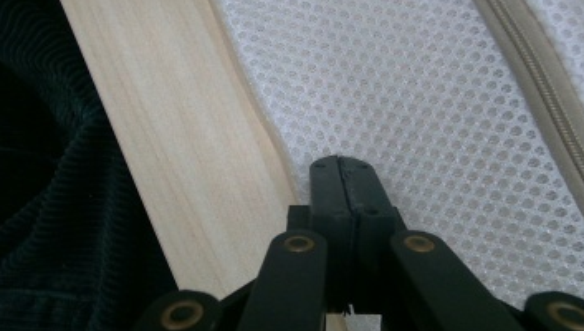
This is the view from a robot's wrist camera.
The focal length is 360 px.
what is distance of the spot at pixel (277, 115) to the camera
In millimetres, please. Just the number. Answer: 118
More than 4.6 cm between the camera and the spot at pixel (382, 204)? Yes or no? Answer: yes
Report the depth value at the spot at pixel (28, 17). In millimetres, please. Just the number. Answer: 147
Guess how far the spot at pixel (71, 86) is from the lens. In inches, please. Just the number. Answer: 5.7
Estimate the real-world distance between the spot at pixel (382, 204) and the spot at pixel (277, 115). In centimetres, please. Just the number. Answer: 5.5
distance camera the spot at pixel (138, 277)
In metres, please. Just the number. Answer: 0.143
